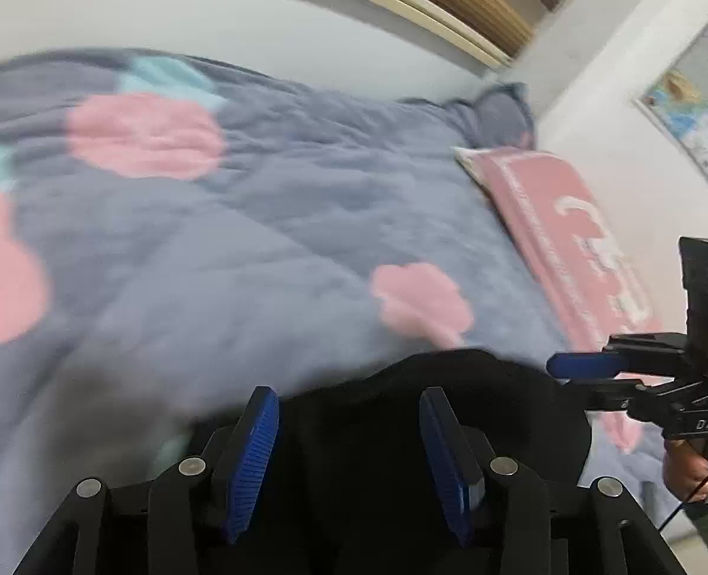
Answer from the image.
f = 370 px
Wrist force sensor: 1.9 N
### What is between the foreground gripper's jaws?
A black, soft-looking piece of fabric is between them, though it's unclear whether they are gripping it.

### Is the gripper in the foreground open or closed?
Its two jaws are apart, so it is open.

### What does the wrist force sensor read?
1.9 N

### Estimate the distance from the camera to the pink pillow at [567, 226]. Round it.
0.67 m.

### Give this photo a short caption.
Robot grippers handling dark fabric over a bed

